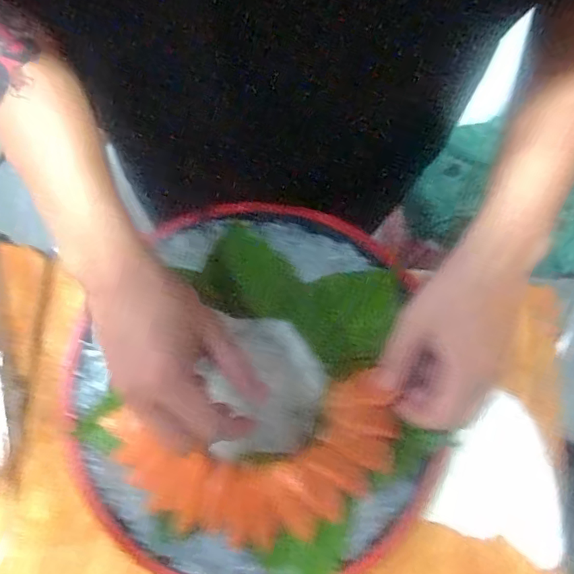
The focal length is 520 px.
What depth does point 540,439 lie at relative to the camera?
47.6 cm

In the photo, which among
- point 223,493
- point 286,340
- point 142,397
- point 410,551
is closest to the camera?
point 142,397

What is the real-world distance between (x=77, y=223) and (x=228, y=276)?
16.0 centimetres

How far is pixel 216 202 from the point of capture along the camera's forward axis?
0.466 metres

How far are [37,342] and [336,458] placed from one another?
11.73 inches

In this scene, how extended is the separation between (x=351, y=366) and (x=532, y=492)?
20.2 centimetres

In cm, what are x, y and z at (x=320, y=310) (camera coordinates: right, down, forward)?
(2.8, 2.1, 44.3)

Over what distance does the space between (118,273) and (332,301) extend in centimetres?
19.5

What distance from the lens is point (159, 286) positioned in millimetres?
320

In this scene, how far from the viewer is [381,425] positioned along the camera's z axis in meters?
0.403

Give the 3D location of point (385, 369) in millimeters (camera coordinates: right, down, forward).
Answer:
(76, 64, 407)

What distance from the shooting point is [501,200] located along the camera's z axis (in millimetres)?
373

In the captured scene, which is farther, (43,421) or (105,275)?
(43,421)

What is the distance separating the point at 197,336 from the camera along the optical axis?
1.061ft

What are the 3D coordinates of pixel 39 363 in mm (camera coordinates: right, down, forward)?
(-234, 73, 478)

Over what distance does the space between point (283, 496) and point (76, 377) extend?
19.2 cm

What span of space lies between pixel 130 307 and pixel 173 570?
0.232 m

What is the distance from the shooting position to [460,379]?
377 millimetres

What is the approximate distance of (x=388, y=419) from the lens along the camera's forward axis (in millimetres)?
403

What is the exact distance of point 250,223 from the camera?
470mm

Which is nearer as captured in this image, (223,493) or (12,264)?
(223,493)

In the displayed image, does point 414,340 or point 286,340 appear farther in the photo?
point 286,340

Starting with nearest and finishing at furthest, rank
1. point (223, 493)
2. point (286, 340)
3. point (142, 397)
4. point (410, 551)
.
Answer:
point (142, 397)
point (223, 493)
point (286, 340)
point (410, 551)
